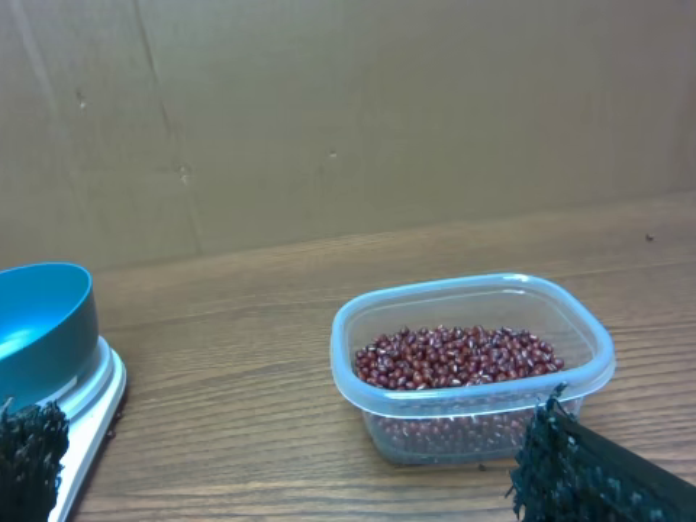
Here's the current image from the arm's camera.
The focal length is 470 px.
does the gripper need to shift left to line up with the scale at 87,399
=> Yes
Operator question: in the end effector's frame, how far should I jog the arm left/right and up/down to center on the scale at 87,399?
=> You'd move 15.9 cm to the left and 17.1 cm down.
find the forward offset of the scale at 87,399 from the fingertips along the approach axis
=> 20.3 cm in the pointing direction.
